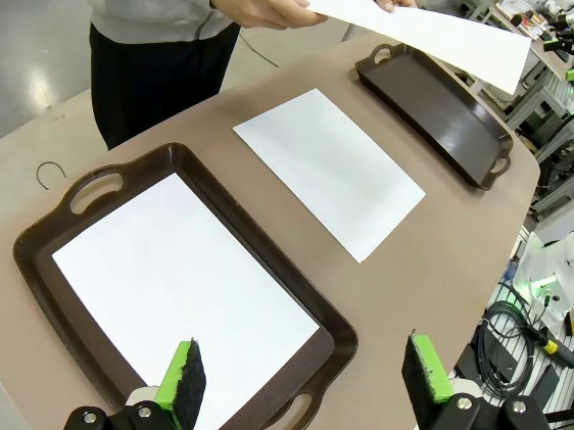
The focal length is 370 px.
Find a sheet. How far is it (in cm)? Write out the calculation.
Location: (334, 168)
Endpoints: (274, 109), (392, 228)
Size in pixels = √((392 − 274)² + (228 − 109)²) = 168 px
Physical size ≈ 29.0 cm
Depth = focal length × physical size ÷ size in pixels = 370 × 29.0 ÷ 168 = 63.9 cm
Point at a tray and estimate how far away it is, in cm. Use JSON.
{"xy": [445, 115], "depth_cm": 79.1}
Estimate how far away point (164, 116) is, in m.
0.79
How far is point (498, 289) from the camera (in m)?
0.81
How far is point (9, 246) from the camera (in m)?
0.39
